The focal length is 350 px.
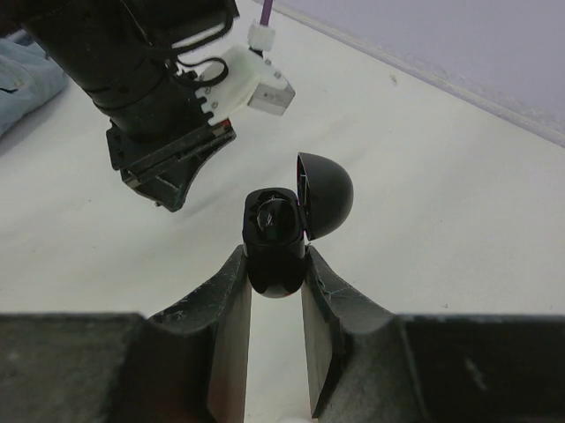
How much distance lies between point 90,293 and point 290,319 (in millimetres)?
198

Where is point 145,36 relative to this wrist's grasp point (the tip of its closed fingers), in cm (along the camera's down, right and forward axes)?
(-12.3, -8.1, 5.7)

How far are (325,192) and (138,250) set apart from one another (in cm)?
31.2

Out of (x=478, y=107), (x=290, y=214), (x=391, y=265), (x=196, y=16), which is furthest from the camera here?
(x=478, y=107)

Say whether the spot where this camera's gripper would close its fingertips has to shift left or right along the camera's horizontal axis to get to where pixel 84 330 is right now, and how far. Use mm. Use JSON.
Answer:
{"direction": "left", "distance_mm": 17}

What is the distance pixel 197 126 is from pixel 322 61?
42.0 centimetres

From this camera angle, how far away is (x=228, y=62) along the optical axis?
0.270 metres

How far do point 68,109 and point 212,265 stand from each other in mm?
356

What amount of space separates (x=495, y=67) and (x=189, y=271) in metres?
0.512

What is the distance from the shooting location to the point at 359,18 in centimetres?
61.0

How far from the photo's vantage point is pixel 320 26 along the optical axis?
671 millimetres

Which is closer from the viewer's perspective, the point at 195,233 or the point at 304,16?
the point at 195,233

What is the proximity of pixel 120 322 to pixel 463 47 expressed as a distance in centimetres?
61.7

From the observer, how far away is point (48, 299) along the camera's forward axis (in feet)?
1.087

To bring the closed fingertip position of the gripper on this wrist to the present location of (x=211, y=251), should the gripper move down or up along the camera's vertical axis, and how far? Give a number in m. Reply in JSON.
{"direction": "down", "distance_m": 0.025}

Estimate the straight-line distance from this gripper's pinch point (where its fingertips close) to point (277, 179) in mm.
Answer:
290

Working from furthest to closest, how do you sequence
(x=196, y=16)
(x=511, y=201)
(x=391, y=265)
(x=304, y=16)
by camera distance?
(x=304, y=16) → (x=511, y=201) → (x=391, y=265) → (x=196, y=16)

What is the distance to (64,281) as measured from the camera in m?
0.343

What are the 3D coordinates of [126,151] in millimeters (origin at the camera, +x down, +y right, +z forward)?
(-49, -124, 273)

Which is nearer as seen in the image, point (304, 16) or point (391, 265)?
point (391, 265)

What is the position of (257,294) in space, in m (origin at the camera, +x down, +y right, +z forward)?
(0.081, -0.025, 0.340)

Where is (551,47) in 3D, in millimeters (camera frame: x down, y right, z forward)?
(-214, 347, 440)

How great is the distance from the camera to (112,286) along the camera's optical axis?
1.118 ft

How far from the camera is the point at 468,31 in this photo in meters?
0.498

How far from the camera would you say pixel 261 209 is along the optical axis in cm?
12.0

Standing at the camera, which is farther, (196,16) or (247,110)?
(247,110)

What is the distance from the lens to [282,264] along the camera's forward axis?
0.116 metres
